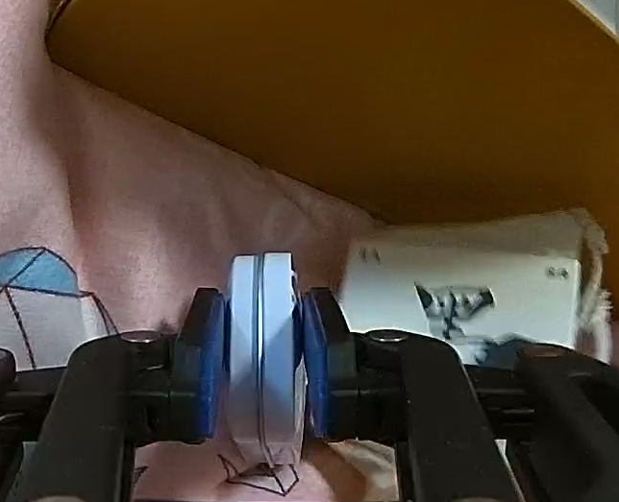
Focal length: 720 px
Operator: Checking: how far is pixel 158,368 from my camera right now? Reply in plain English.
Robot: The depth is 10.4 centimetres.
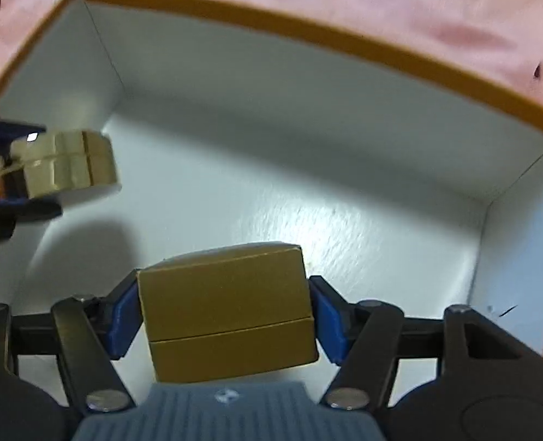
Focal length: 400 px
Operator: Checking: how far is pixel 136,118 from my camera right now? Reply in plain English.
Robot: The depth is 29.3 centimetres.
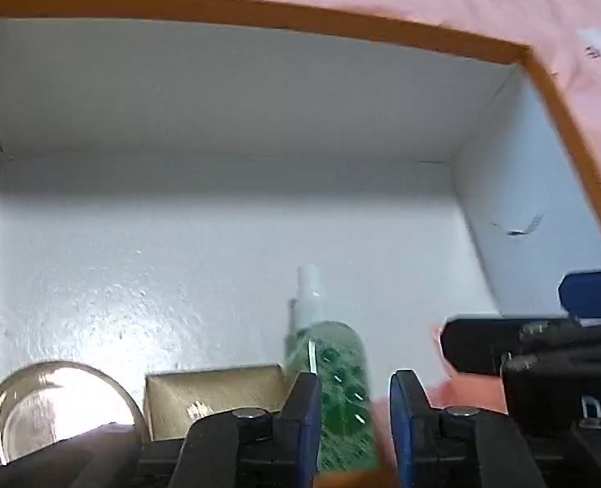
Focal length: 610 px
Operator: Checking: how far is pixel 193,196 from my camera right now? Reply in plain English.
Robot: The depth is 34.0 centimetres.
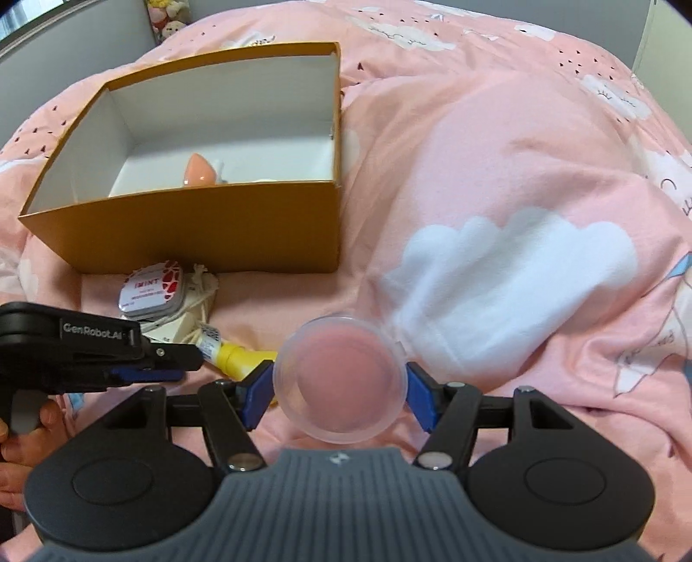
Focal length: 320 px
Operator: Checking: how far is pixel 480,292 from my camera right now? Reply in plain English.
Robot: The depth is 16.8 centimetres.
